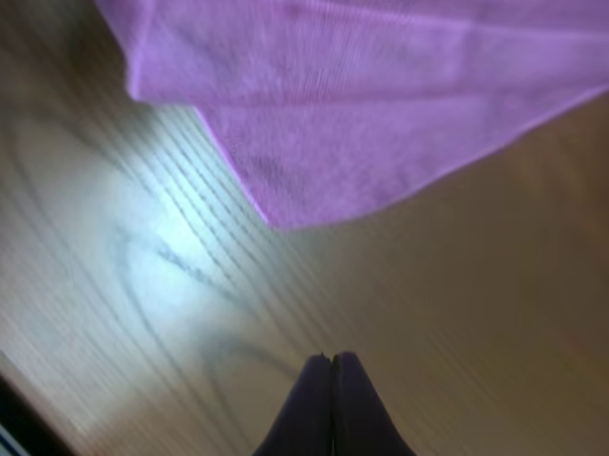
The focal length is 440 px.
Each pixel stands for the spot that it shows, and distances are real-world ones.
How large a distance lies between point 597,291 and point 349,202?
16.0 cm

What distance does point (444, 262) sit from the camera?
0.272m

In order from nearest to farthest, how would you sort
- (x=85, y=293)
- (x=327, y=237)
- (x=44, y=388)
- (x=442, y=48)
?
(x=442, y=48) → (x=327, y=237) → (x=85, y=293) → (x=44, y=388)

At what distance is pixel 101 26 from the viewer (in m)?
0.290

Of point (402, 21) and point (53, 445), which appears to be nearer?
point (402, 21)

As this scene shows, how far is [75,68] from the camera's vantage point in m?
0.298

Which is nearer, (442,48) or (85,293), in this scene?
(442,48)

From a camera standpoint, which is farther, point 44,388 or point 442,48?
point 44,388

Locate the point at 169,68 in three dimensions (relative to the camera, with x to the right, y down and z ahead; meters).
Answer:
(-0.086, -0.102, 0.286)

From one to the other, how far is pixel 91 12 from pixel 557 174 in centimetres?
30.8

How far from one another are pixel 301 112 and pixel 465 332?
0.173m

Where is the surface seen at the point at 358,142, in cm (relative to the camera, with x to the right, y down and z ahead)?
(3.4, -5.3, 27.0)

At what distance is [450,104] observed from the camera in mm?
256

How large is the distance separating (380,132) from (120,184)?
178 millimetres

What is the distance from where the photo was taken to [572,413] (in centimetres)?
27.2

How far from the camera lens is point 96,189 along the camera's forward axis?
31.0 cm

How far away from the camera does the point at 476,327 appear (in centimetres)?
27.5

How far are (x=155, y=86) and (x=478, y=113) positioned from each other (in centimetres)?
20.3

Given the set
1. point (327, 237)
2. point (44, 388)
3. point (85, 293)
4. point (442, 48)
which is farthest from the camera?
point (44, 388)

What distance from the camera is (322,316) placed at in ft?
0.964

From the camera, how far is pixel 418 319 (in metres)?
0.281

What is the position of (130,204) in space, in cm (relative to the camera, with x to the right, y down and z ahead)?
(-11.9, -1.6, 30.7)

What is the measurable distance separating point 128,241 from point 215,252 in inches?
2.51
